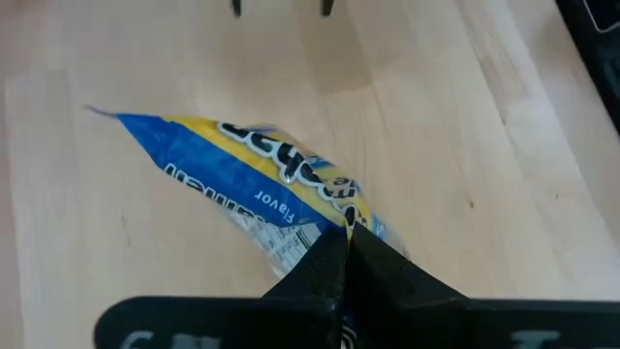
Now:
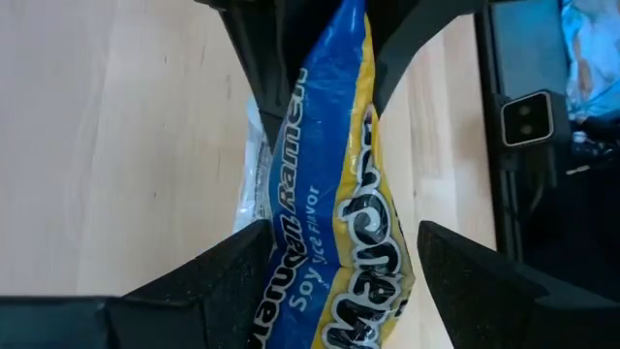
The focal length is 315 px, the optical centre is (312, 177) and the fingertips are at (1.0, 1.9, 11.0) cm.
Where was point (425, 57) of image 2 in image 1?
out of view
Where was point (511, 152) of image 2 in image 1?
[609, 38]
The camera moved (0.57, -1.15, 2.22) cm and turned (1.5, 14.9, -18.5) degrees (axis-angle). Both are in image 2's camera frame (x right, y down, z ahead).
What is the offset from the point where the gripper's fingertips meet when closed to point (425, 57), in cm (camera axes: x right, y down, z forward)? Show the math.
In image 1: out of view, so can't triangulate
Estimated depth ≈ 30.4 cm
Right of the camera ≈ 11.0 cm
Down from the camera ≈ -11.7 cm
Offset = (right, down, depth) − fingertips = (11.0, -11.7, 30.4) − (1.0, 1.9, 11.0) = (10.0, -13.6, 19.4) cm
If I closed now, would that point be between the fingertips? no
